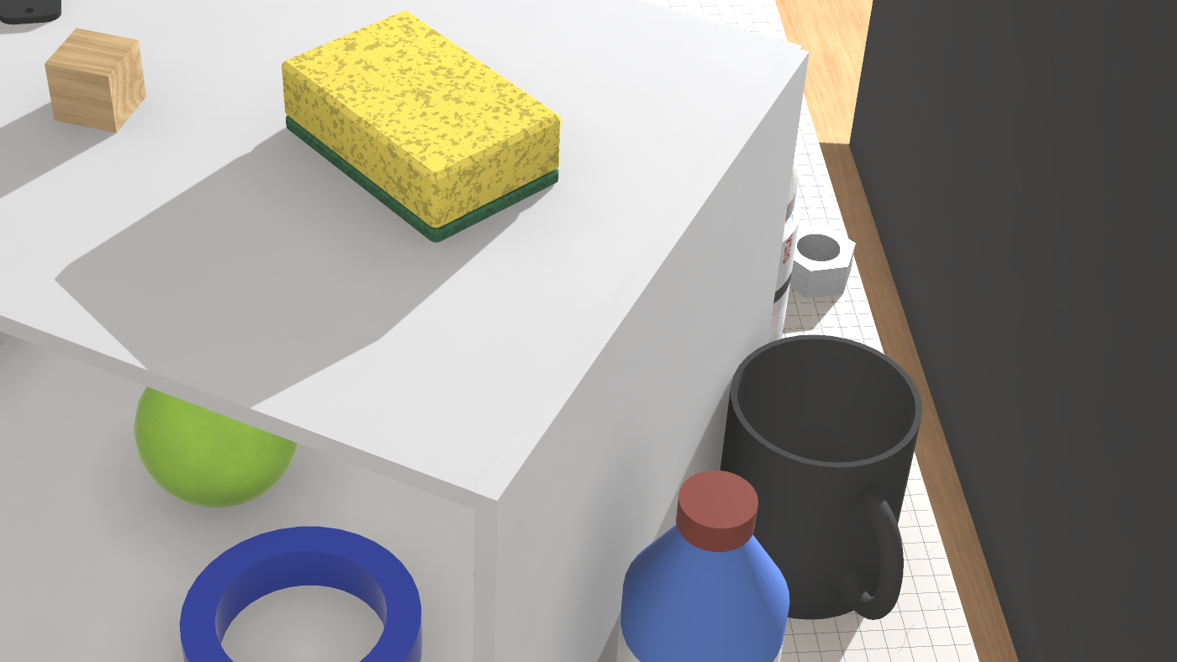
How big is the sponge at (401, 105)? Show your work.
Real size ≈ 10.2 cm
Opposite edges: (324, 44), (521, 199)
Size in pixels = √((521 - 324)² + (199 - 44)²) = 251 px
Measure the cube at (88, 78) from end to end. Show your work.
Real size ≈ 4.0 cm
Opposite edges: (46, 70), (145, 89)
Size in pixels = √((145 - 46)² + (89 - 70)²) = 101 px
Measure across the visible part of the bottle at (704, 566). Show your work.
Real size ≈ 5.7 cm
Opposite edges: (630, 566), (776, 566)
Size in pixels = 776 - 630 = 146 px
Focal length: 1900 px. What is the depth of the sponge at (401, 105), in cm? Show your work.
Distance = focal length · real size / size in pixels = 1900 · 10.2 / 251 = 77.2 cm
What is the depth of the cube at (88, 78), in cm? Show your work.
Distance = focal length · real size / size in pixels = 1900 · 4.0 / 101 = 75.2 cm
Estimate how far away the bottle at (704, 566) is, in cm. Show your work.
Distance = focal length · real size / size in pixels = 1900 · 5.7 / 146 = 74.2 cm
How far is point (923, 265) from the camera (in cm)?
200.4
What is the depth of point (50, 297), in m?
0.677
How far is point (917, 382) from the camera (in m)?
2.003
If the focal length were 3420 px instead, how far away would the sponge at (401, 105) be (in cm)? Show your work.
Distance = focal length · real size / size in pixels = 3420 · 10.2 / 251 = 139.0 cm
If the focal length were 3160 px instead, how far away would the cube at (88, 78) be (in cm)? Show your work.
Distance = focal length · real size / size in pixels = 3160 · 4.0 / 101 = 125.1 cm
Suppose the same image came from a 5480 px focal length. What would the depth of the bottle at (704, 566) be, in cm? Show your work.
Distance = focal length · real size / size in pixels = 5480 · 5.7 / 146 = 213.9 cm
